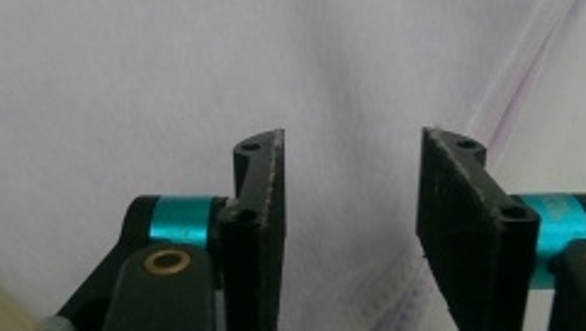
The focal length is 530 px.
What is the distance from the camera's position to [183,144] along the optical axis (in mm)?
159

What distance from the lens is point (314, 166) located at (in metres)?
0.14

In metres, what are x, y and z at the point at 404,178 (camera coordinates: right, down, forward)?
(0.027, 0.003, 0.128)

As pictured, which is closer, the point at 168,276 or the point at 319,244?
the point at 168,276

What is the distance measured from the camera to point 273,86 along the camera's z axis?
0.17 m

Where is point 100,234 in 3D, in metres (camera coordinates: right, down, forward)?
(-0.052, 0.019, 0.143)

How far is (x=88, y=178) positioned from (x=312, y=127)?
2.63 inches

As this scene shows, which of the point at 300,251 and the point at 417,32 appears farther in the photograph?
the point at 417,32

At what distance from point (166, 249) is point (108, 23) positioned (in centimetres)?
14.6

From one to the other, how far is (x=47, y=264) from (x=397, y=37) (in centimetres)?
12.7

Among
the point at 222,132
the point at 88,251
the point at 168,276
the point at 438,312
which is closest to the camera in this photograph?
the point at 168,276

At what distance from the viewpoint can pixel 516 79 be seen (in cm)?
16.5

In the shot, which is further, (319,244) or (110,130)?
(110,130)

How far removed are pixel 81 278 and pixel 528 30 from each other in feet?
0.52

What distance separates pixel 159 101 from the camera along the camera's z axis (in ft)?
0.56

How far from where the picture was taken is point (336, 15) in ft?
0.61

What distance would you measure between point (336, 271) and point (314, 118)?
0.06 m

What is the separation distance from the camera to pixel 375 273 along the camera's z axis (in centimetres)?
11.0

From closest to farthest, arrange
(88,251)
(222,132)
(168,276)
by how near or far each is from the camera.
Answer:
(168,276), (88,251), (222,132)

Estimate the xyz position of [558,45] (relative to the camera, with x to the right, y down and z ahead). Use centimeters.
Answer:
(8.7, -4.0, 17.2)

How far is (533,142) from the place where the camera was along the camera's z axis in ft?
0.50

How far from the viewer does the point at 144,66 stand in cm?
17.8
